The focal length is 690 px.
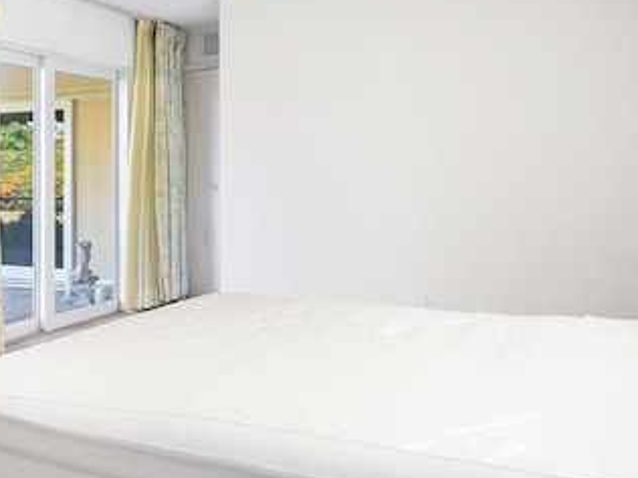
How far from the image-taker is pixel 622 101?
4.39 metres

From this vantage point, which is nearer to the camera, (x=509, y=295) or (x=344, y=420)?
(x=344, y=420)

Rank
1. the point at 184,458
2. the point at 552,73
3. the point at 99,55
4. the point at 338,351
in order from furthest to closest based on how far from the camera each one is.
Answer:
the point at 99,55, the point at 552,73, the point at 338,351, the point at 184,458

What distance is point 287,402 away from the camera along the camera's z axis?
161cm

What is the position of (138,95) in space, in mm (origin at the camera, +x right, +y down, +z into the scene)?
(-1526, -1210, 5654)

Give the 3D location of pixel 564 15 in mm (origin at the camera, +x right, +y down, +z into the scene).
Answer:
(1495, -1389, 4436)

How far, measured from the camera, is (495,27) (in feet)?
14.9

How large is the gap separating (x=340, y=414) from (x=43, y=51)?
13.6 feet

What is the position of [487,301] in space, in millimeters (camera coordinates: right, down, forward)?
(1059, 394, 4622)

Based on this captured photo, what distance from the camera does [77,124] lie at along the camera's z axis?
5384 millimetres

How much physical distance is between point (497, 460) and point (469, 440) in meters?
0.09

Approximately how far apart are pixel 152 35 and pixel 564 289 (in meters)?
3.78

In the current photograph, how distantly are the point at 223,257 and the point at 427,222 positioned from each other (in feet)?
4.97

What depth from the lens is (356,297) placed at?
4867 millimetres

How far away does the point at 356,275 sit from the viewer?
4872 mm

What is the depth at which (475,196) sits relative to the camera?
15.2ft

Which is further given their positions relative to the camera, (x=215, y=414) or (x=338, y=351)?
(x=338, y=351)

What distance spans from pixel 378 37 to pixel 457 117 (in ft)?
2.54

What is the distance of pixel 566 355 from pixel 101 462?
52.5 inches

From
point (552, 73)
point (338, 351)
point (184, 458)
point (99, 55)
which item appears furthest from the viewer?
point (99, 55)

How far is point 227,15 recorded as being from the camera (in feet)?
16.7

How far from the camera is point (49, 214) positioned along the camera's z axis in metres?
4.89

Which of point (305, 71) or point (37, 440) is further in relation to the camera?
point (305, 71)
